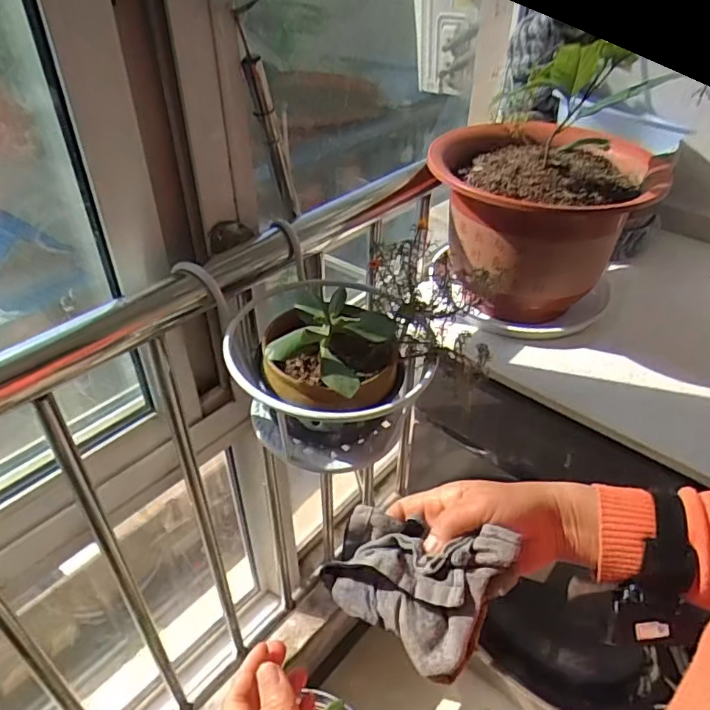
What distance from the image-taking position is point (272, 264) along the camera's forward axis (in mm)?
664

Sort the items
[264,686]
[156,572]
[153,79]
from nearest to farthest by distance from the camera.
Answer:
[264,686] → [153,79] → [156,572]

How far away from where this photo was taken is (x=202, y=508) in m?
0.779

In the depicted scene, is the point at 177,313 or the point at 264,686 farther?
the point at 177,313

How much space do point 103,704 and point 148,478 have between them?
2.089 ft

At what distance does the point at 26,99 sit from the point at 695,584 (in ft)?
2.216

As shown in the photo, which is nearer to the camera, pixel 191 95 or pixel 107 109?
pixel 107 109

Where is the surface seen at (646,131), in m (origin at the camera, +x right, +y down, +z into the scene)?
(0.463, -0.354, 0.901)

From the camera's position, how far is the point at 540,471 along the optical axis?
89.7 centimetres

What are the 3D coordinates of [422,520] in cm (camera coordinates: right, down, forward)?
(5.3, 13.0, 44.6)

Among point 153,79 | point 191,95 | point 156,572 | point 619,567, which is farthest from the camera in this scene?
point 156,572

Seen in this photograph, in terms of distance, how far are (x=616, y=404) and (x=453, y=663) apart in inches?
18.99

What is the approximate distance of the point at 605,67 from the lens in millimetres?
653

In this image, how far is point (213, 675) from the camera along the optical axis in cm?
101.9

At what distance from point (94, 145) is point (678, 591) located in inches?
24.18

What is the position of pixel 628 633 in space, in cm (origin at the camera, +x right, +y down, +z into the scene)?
(19.8, 20.2, 41.3)

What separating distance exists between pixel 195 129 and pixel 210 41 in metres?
0.144

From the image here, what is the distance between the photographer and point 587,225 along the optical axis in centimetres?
69.5

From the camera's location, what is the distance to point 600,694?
95.3cm

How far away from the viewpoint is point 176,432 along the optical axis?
2.305ft

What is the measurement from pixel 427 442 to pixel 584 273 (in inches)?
22.79

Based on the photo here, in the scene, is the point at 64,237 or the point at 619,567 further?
the point at 64,237

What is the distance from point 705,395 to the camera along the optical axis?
0.742 metres
